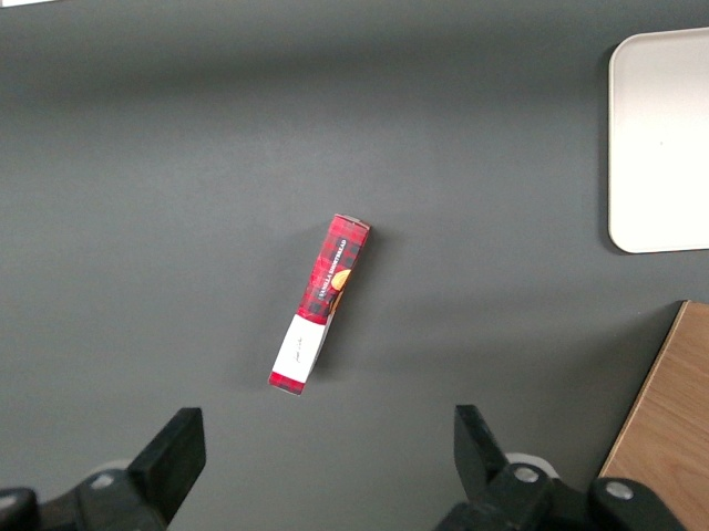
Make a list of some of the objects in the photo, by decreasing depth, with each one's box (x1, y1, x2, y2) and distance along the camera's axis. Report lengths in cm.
1. white tray: [609, 29, 709, 253], 51.7 cm
2. red plaid box: [269, 215, 370, 395], 47.7 cm

